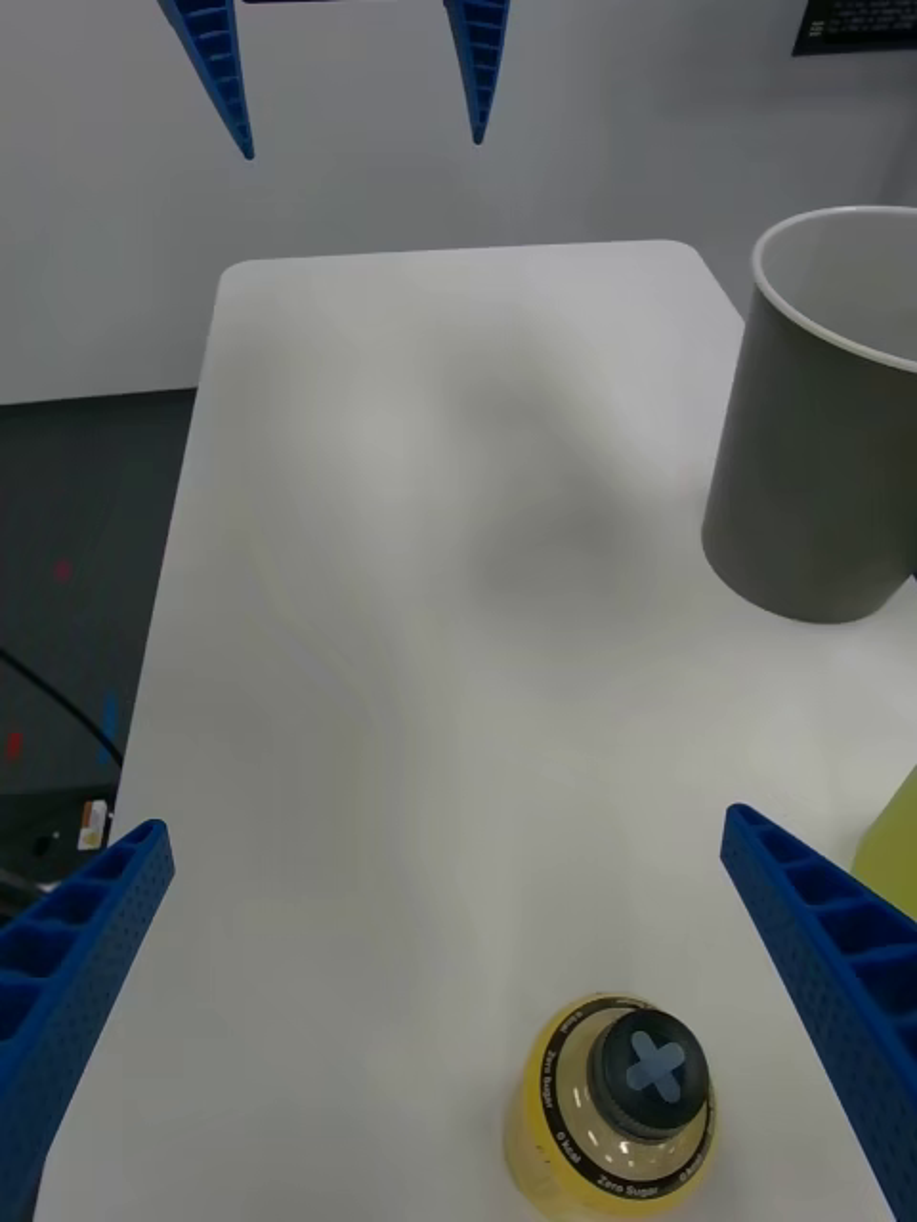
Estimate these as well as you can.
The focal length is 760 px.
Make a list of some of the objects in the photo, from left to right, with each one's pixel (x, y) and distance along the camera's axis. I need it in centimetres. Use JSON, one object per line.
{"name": "yellow bottle", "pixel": [614, 1106], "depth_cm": 19.9}
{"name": "gray cup", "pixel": [810, 512], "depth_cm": 48.8}

